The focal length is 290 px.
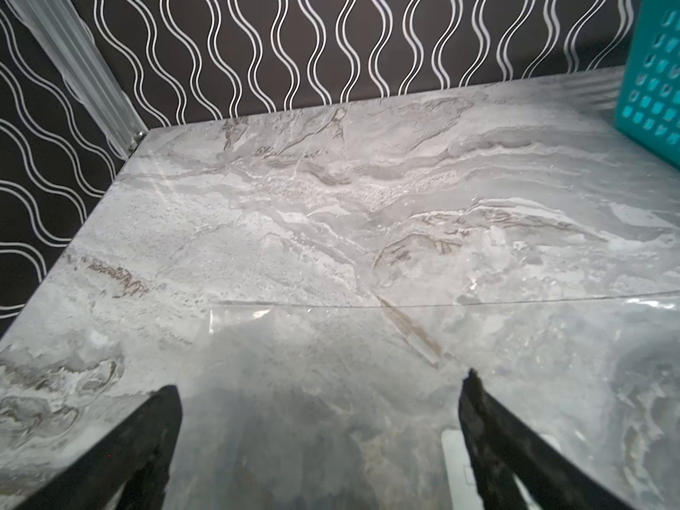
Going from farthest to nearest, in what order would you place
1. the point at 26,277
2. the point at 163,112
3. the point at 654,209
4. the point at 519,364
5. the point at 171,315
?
1. the point at 163,112
2. the point at 26,277
3. the point at 654,209
4. the point at 171,315
5. the point at 519,364

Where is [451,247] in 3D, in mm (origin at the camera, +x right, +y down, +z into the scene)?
(81, -6, 214)

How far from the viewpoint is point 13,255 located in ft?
0.849

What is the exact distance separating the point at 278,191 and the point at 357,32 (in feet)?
0.761

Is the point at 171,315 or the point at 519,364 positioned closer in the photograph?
the point at 519,364

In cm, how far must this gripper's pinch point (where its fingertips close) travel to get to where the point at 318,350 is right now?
8.0

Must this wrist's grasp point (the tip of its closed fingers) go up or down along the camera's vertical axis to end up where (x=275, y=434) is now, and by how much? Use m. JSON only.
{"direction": "down", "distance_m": 0.041}

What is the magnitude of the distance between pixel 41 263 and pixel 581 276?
48.0cm

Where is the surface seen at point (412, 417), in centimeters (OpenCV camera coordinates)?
(3.6, 7.7, 15.3)

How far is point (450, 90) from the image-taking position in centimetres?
35.3

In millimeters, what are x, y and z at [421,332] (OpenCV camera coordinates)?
(48, 43, 179)

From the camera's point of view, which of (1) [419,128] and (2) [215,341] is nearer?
(2) [215,341]

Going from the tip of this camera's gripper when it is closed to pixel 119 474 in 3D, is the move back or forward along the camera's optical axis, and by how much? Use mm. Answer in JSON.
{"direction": "back", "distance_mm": 28}

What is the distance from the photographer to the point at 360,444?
147 millimetres

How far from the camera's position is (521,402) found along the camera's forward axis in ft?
0.505

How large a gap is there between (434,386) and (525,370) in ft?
0.161

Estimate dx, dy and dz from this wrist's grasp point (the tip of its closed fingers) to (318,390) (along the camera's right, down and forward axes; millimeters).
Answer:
(-5, 25, 66)

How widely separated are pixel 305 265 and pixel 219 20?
1.042 ft

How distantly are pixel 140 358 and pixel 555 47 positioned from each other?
546 mm

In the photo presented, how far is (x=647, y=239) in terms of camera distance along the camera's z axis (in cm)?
20.6

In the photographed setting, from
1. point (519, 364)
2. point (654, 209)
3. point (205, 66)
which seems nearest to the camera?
point (519, 364)

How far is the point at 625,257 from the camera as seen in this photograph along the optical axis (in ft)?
0.650

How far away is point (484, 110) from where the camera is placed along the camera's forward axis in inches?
12.54

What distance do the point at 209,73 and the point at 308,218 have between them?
0.277 metres

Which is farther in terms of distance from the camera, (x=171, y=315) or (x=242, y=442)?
(x=171, y=315)

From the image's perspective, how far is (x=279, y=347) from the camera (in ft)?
0.585

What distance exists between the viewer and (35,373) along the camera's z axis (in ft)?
0.582
